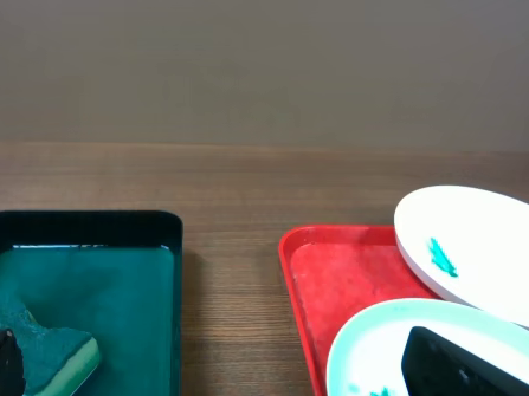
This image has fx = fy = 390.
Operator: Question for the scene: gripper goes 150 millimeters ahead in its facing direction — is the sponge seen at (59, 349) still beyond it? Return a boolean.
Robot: False
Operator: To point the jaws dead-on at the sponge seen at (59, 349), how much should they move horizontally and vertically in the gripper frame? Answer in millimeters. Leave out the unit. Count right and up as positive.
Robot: -96, -109
